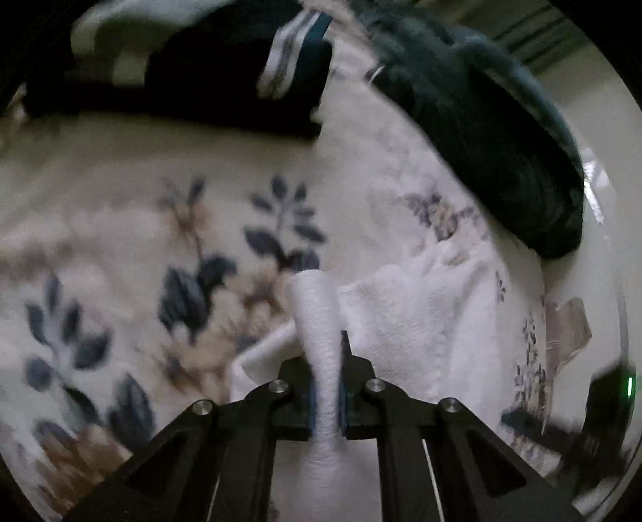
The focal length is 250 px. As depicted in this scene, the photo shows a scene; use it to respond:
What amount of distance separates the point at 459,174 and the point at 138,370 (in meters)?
0.459

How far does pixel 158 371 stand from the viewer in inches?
3.98

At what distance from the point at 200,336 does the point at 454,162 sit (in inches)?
16.15

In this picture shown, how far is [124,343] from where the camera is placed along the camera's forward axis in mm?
95

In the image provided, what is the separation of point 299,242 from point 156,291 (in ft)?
0.334

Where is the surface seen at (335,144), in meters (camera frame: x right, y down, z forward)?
(0.011, -0.127, 0.222)

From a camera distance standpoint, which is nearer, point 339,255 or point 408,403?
point 408,403

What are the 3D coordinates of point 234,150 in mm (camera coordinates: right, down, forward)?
(-70, -92, 161)

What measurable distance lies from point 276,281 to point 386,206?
0.460ft

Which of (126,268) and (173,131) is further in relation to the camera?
(173,131)

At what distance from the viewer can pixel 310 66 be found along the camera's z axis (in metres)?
0.143

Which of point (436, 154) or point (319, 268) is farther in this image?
point (436, 154)

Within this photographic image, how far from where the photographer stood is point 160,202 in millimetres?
124

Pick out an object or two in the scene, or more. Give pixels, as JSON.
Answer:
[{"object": "small white ribbed garment", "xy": [409, 321]}, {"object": "floral blanket", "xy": [120, 192]}]

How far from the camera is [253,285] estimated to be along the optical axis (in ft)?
0.476

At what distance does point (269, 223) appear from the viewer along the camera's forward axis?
16.2 cm

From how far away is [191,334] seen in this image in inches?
4.61

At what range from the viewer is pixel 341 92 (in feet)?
0.854
